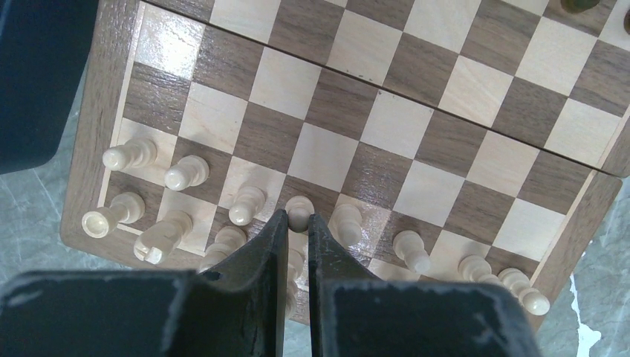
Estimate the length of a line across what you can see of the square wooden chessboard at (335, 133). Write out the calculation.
Real size ≈ 28.4 cm
Endpoints: (81, 112), (616, 157)
Apparent size = √((616 - 81)² + (157 - 112)²) = 537 px
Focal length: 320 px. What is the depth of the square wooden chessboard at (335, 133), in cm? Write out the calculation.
Distance from the camera = focal length · real size / apparent size = 320 · 28.4 / 537 = 16.9 cm
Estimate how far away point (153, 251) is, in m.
0.146
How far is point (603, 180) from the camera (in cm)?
17.1
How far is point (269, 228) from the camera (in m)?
0.119
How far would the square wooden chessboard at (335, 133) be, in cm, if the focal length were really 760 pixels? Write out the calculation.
Distance from the camera = focal length · real size / apparent size = 760 · 28.4 / 537 = 40.2 cm
